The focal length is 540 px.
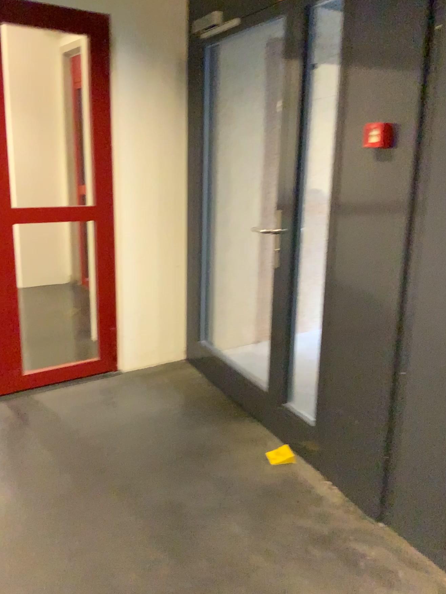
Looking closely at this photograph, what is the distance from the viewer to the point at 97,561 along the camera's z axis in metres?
1.93

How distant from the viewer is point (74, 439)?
107 inches

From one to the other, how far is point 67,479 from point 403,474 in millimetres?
1401

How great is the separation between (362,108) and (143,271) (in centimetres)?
184

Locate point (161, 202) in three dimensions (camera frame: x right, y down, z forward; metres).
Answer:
(-0.39, -0.60, 3.42)

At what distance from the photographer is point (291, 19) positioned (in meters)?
2.51

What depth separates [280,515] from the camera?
220cm

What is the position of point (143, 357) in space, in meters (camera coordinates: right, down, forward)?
(-0.53, 0.40, 3.60)

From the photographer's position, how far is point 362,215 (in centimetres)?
213

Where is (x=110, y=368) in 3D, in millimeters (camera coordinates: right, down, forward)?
(-743, 467, 3571)

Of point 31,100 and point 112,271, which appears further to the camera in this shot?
point 112,271

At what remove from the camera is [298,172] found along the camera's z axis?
100 inches

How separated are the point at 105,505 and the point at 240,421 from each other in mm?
971

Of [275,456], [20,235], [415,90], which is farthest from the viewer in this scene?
[20,235]

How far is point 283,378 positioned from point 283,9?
1800 mm

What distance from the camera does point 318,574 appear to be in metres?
1.91

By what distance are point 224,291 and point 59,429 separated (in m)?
1.51

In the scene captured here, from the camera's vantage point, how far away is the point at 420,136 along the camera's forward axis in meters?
1.86

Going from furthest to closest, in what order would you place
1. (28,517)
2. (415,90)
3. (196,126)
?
(196,126)
(28,517)
(415,90)

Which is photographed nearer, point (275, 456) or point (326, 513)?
point (326, 513)

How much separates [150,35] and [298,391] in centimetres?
220

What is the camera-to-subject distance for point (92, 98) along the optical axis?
3454 millimetres

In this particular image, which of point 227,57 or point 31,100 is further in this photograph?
point 227,57
